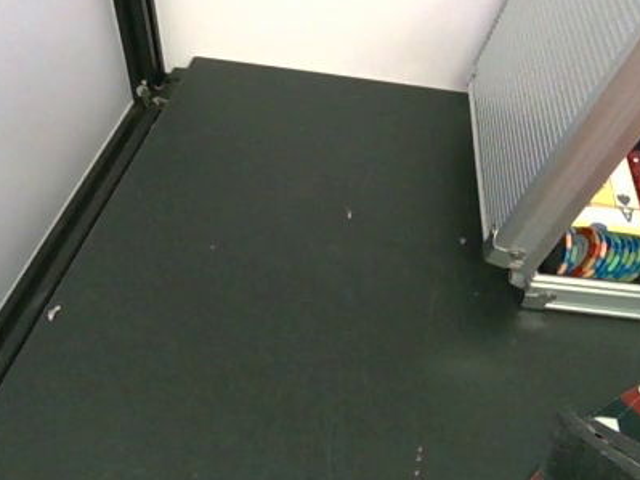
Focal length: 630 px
Can you tell if the point at 167,289 is closer to the camera than the point at 433,153?
Answer:
Yes.
Does the gap between the lens and the point at 313,159 exceed 23 centimeters?
Answer:
Yes.
depth from camera for the point at 196,185
Measure in centimeters.
Answer:
50.1
Which sits further from the lens, the point at 210,464 or the point at 77,164?
Answer:
point at 77,164
the depth at the point at 45,410? Measure in centimeters.
Answer:
36.8
The point at 210,464 to the point at 313,159, how far? Measure in centimeters.
Answer:
26.7
